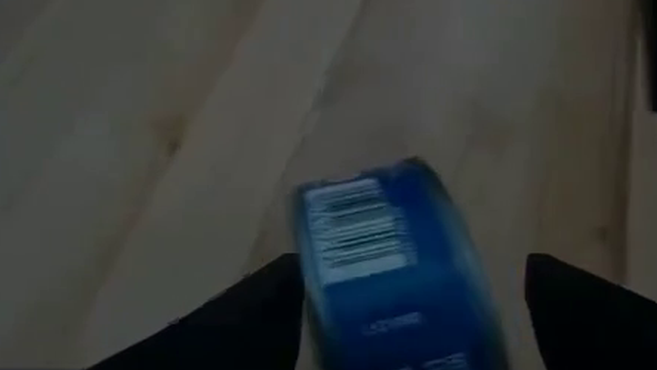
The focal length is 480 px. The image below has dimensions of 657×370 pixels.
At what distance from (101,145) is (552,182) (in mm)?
182

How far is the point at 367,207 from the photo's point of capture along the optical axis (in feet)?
0.31

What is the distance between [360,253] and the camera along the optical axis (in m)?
0.09

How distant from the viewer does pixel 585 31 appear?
0.22 m

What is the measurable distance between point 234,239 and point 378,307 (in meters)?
0.10

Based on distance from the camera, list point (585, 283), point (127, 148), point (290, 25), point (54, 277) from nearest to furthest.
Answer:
point (585, 283) < point (54, 277) < point (127, 148) < point (290, 25)

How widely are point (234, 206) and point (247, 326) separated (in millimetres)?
118

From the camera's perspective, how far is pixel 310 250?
0.295ft

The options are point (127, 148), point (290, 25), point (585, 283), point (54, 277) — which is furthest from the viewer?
point (290, 25)

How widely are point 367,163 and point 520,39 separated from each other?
0.10m

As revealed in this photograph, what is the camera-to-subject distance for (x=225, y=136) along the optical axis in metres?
0.20

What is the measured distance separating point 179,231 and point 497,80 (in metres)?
0.15

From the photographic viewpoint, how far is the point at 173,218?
7.28 inches

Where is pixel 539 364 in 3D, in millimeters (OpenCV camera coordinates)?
(72, 61, 156)

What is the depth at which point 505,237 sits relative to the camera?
0.18m

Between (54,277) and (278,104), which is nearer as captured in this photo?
(54,277)

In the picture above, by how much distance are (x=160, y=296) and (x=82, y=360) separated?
30 mm

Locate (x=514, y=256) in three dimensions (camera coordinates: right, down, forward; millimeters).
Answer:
(70, 27, 174)

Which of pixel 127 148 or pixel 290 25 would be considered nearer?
pixel 127 148

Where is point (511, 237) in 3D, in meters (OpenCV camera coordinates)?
(0.070, 0.020, 0.177)

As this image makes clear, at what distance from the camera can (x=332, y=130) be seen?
201 millimetres

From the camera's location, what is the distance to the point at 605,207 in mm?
182

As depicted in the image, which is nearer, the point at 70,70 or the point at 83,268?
the point at 83,268
